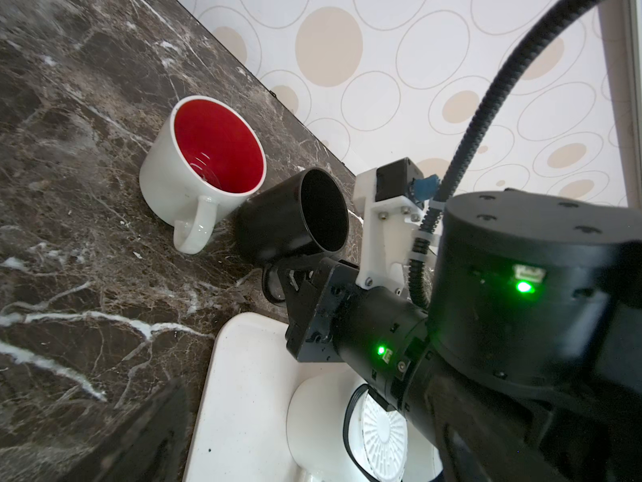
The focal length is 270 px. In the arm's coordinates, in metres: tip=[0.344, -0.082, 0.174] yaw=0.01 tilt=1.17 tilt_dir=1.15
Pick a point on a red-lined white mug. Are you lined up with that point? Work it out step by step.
Red-lined white mug: at (225, 159)
Spot straight below the gripper: (146, 404)
Offset right in the image ~ 0.005 m
Offset up in the image ~ 0.197 m
Image right, in the arm's axes = (cos(yaw), sin(yaw)) = (cos(0.01), sin(0.01)) = (1.000, 0.010)
Image up, in the arm's axes = (-sin(yaw), cos(yaw)) = (-0.010, 1.000)
Move = offset right * image right + offset up * image up = 0.005 * (1.000, 0.010) + 0.197 * (-0.010, 1.000) = (0.003, 0.197) m
Goal = tip + move = (0.344, -0.082) + (0.003, 0.197) = (0.347, 0.115) m
Distance to move = sqrt(0.003**2 + 0.197**2) = 0.197 m
Lined up (within 0.02 m)? 0.197 >= 0.02, so no
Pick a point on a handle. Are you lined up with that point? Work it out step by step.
Handle: at (190, 233)
Spot straight below the gripper: (146, 404)
Offset right in the image ~ -0.016 m (measured in the arm's xy plane; from this camera angle, the point appears right of the landing spot)
Offset up in the image ~ 0.103 m
Image right, in the arm's axes = (cos(yaw), sin(yaw)) = (cos(0.01), sin(0.01)) = (1.000, 0.010)
Image up, in the arm's axes = (-sin(yaw), cos(yaw)) = (-0.010, 1.000)
Move = offset right * image right + offset up * image up = -0.016 * (1.000, 0.010) + 0.103 * (-0.010, 1.000) = (-0.017, 0.103) m
Goal = tip + move = (0.344, -0.082) + (-0.017, 0.103) = (0.327, 0.021) m
Distance to move = sqrt((-0.017)**2 + 0.103**2) = 0.104 m
Lined up (within 0.02 m)? 0.104 >= 0.02, so no
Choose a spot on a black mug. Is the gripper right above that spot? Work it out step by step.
Black mug: at (292, 219)
Spot straight below the gripper: (146, 404)
Offset right in the image ~ 0.052 m
Offset up in the image ~ 0.129 m
Image right, in the arm's axes = (cos(yaw), sin(yaw)) = (cos(0.01), sin(0.01)) = (1.000, 0.010)
Image up, in the arm's axes = (-sin(yaw), cos(yaw)) = (-0.010, 1.000)
Move = offset right * image right + offset up * image up = 0.052 * (1.000, 0.010) + 0.129 * (-0.010, 1.000) = (0.051, 0.130) m
Goal = tip + move = (0.344, -0.082) + (0.051, 0.130) = (0.395, 0.048) m
Distance to move = sqrt(0.051**2 + 0.130**2) = 0.140 m
Lined up (within 0.02 m)? 0.140 >= 0.02, so no
